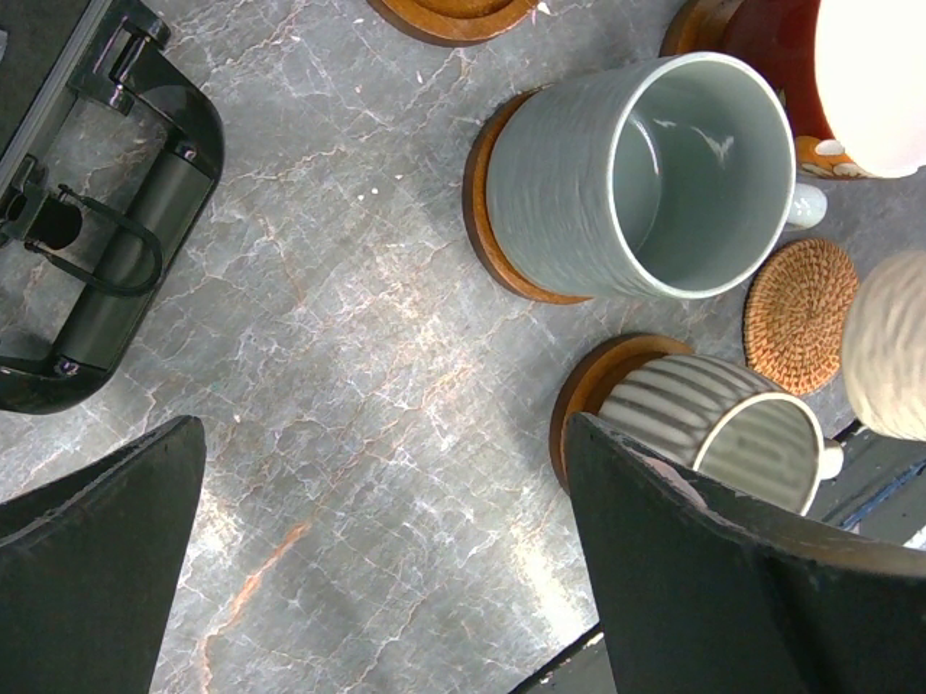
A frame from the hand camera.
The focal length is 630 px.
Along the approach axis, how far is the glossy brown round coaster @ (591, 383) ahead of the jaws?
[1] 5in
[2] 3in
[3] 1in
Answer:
[1] 5in
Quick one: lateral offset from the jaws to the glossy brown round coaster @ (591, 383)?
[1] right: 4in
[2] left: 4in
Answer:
[1] right: 4in
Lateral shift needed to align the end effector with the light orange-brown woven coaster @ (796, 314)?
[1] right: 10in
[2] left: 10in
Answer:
[1] right: 10in
